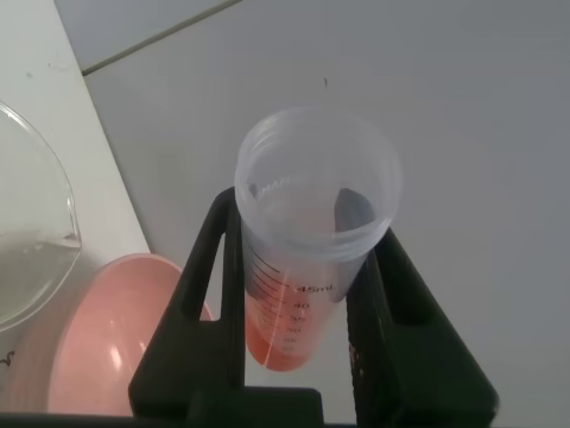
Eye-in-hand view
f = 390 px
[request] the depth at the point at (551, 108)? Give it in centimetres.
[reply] 26.0 cm, roughly.
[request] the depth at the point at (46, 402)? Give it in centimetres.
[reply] 14.9 cm, roughly.
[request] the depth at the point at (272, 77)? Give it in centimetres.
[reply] 28.9 cm, roughly.
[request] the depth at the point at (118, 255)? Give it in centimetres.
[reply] 30.9 cm, roughly.
